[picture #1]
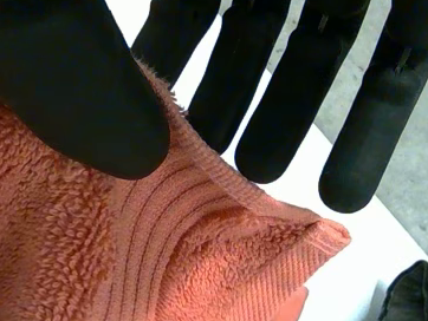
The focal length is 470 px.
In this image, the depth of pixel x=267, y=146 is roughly 12.9 cm.
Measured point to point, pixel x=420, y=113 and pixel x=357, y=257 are 22.4 cm apart.
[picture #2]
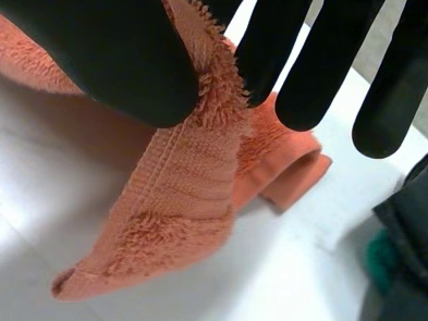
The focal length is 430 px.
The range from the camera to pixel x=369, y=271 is 31.6 cm.
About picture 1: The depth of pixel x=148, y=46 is 13.0 cm.
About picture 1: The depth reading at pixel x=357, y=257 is 41.4 cm.
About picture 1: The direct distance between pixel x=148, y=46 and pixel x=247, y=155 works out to 4.0 cm.
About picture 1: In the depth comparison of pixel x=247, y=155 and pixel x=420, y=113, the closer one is pixel x=247, y=155.
